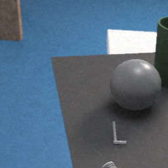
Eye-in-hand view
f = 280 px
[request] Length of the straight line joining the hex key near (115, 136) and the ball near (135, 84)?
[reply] 6.7 cm
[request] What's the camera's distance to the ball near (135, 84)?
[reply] 33.5 cm
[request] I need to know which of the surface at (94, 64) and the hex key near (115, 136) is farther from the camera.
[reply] the surface at (94, 64)
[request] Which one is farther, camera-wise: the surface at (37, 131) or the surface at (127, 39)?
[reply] the surface at (37, 131)
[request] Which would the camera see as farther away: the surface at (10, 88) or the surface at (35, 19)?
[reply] the surface at (35, 19)
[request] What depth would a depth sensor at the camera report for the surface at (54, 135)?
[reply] 119.9 cm
